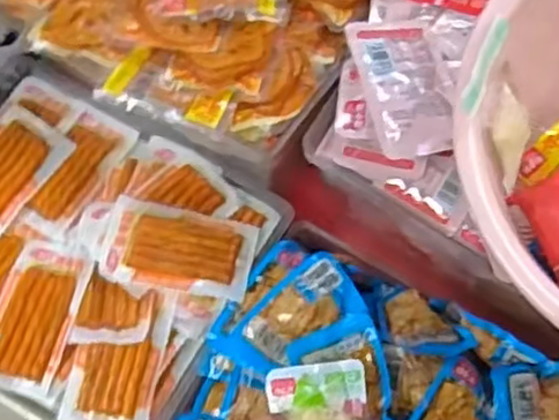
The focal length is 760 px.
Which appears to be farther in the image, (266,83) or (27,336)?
(27,336)

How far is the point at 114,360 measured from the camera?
0.655m

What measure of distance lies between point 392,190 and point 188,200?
0.616 ft

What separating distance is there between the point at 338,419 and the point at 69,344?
233 mm

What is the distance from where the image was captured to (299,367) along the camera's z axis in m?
0.592

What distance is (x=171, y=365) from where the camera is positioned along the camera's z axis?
65.8 centimetres

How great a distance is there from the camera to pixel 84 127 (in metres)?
0.728

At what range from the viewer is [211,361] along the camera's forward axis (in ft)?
2.118

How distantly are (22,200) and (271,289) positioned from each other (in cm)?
24.0

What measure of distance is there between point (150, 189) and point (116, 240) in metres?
0.054

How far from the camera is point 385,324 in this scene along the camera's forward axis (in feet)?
2.013

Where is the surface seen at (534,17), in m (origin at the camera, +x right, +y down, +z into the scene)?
(0.177, -0.134, 0.506)

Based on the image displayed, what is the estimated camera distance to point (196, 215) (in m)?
0.674

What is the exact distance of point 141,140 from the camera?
2.346 feet

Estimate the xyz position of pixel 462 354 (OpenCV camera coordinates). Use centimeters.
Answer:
(14.4, 11.4, 59.5)

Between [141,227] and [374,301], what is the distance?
7.97 inches

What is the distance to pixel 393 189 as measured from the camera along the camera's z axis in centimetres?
58.4

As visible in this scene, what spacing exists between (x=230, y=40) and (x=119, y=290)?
0.223m

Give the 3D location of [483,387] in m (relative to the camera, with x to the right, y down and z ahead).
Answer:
(0.159, 0.138, 0.591)
